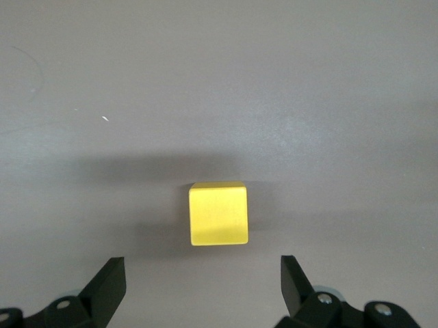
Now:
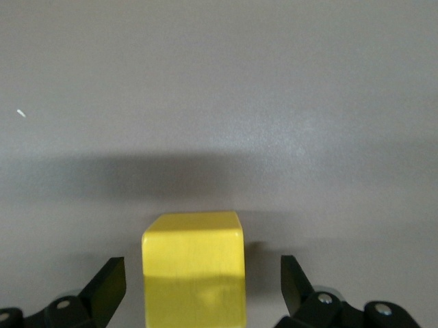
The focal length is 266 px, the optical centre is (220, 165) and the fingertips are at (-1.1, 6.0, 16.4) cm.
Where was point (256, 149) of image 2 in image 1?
[255, 142]
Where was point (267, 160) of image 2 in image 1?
[262, 148]
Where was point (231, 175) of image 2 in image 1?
[238, 158]
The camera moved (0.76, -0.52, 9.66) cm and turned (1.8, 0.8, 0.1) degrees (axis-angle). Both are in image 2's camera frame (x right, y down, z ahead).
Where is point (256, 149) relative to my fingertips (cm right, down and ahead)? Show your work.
Match in image 1: (255, 142)
Lens distortion: small
With the camera's turn undone = (255, 142) rotated by (-1.8, -0.8, -0.1) degrees = (251, 150)
Shift in x = 251 − 256 = -5 px, too small to triangulate
Depth by eye ≈ 17.3 cm
Right of the camera = (x − centre x) × depth / focal length = (256 − 220) × 17.3 / 266 = 2.3 cm
Down from the camera = (y − centre y) × depth / focal length = (149 − 165) × 17.3 / 266 = -1.0 cm
Offset = (right, down, depth) − fingertips = (2.3, -1.0, 17.3) − (-1.1, 6.0, 16.4) = (3.4, -7.0, 0.9) cm
Between the fingers? no
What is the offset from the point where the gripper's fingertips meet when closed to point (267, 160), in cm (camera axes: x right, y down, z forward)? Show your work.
Match in image 1: (262, 148)
Lens distortion: small
With the camera's turn undone = (262, 148) rotated by (-1.8, -0.8, -0.1) degrees = (258, 156)
Shift in x = 258 − 267 = -9 px, too small to triangulate
Depth by eye ≈ 17.3 cm
Right of the camera = (x − centre x) × depth / focal length = (267 − 220) × 17.3 / 266 = 3.1 cm
Down from the camera = (y − centre y) × depth / focal length = (160 − 165) × 17.3 / 266 = -0.3 cm
Offset = (right, down, depth) − fingertips = (3.1, -0.3, 17.3) − (-1.1, 6.0, 16.4) = (4.2, -6.3, 0.9) cm
Between the fingers? no
